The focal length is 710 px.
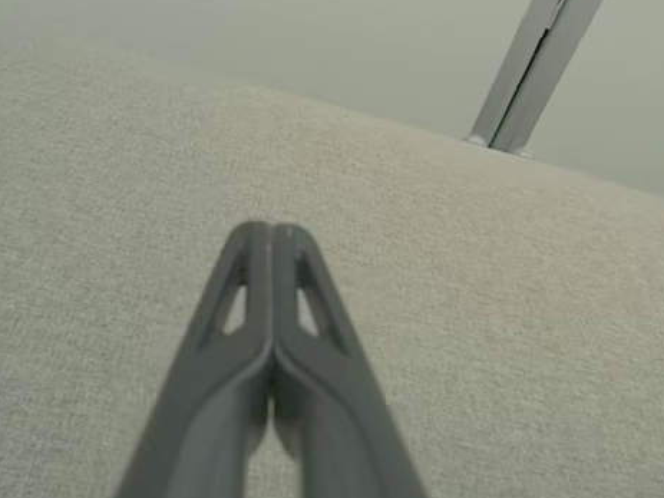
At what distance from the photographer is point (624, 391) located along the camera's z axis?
329 millimetres

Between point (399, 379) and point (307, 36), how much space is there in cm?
63.7

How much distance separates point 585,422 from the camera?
1.003ft

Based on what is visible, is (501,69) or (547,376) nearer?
(547,376)

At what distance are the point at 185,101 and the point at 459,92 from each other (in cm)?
53.3

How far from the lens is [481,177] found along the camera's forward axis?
0.476 meters

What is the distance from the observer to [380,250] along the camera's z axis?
1.167 feet

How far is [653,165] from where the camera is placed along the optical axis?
0.958 meters

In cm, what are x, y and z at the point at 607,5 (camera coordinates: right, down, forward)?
(31.7, -28.4, 83.6)

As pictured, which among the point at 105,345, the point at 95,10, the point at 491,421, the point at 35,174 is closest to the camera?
the point at 105,345

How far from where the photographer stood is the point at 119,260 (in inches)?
11.42

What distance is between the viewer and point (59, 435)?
0.222 m

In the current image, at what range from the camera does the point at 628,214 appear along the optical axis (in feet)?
1.655

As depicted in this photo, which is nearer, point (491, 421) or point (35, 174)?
point (491, 421)

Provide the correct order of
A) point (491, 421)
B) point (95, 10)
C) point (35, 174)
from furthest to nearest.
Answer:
point (95, 10)
point (35, 174)
point (491, 421)

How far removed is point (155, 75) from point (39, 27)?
0.449 meters

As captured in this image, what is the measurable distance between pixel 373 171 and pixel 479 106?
523mm

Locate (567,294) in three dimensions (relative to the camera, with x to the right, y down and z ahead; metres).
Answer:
(0.119, 0.023, 0.378)

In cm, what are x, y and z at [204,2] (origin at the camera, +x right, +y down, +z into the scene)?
(-15.2, -29.6, 81.2)

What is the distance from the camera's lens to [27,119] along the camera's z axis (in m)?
0.359

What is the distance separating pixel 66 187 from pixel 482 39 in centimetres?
65.9

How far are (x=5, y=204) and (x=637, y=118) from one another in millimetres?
828
